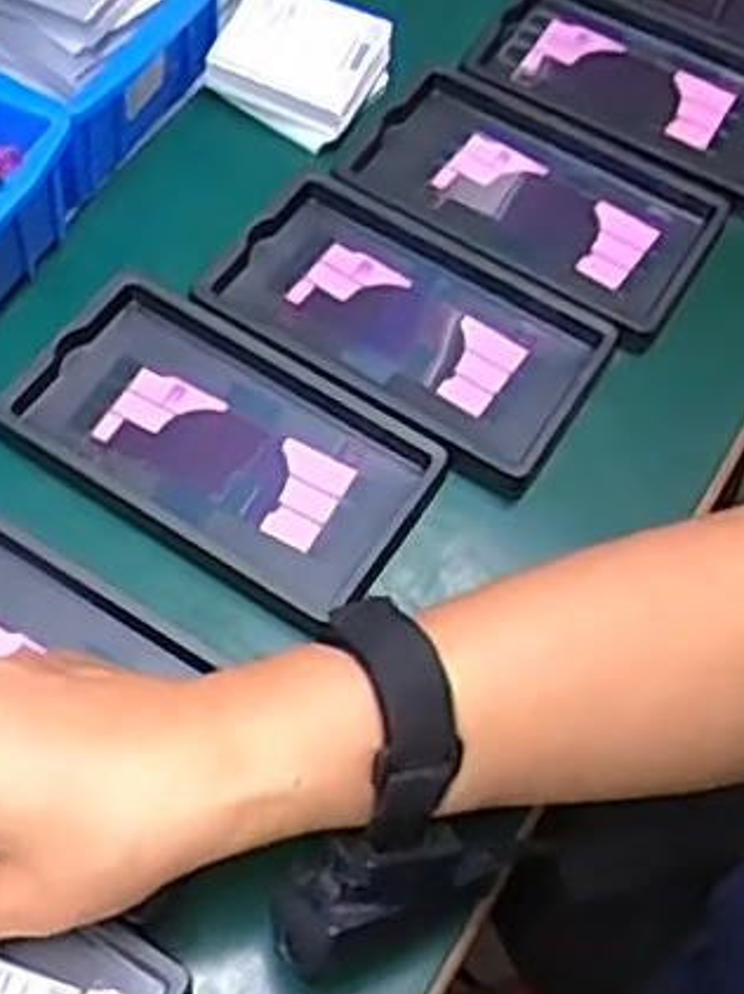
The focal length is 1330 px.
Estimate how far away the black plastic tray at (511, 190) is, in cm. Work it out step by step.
Edges: (387, 111), (691, 277)
Actual size ≈ 15.9 cm
Size in the image = √((691 - 387)² + (277 - 111)²) = 346 px
Depth = focal length · actual size / size in the image = 1330 · 15.9 / 346 = 61.1 cm
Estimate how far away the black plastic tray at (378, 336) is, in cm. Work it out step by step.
Edges: (248, 226), (567, 426)
Actual size ≈ 16.0 cm
Size in the image = √((567 - 248)² + (426 - 226)²) = 377 px
Depth = focal length · actual size / size in the image = 1330 · 16.0 / 377 = 56.4 cm
